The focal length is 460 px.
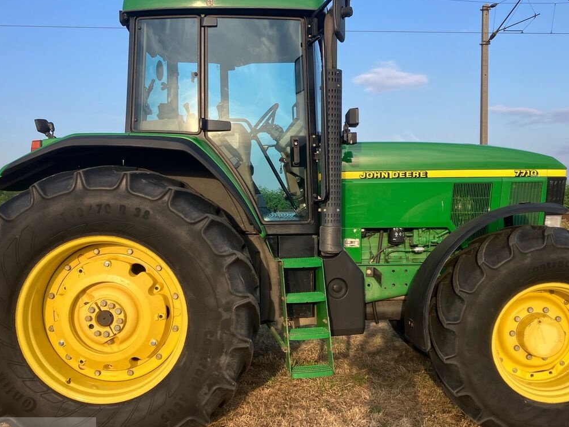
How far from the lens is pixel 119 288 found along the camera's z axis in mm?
2486

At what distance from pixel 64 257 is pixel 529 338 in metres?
2.59

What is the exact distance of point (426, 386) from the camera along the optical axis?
121 inches

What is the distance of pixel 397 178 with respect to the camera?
10.4ft

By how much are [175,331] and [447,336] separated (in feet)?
4.83

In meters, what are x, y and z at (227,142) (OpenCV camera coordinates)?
(-0.35, -0.43, 2.82)

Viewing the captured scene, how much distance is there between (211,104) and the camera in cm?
282

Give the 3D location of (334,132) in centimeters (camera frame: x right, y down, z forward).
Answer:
(29, -47, 266)

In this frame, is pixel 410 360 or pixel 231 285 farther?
pixel 410 360

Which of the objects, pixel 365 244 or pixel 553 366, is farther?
pixel 365 244

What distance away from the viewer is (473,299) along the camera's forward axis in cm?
243

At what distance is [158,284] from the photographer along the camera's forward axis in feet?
8.20

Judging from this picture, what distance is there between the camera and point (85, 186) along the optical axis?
2.34 m

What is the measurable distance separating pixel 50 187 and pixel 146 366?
1.06 m

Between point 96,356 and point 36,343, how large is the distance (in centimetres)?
30

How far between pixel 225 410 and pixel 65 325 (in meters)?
1.05

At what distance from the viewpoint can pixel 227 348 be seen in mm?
2313

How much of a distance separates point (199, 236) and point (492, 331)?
1657 mm

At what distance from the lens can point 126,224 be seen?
2347 millimetres

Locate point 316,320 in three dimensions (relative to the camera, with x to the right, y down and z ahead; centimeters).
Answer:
(20, 66, 280)

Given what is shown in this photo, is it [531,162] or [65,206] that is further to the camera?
[531,162]
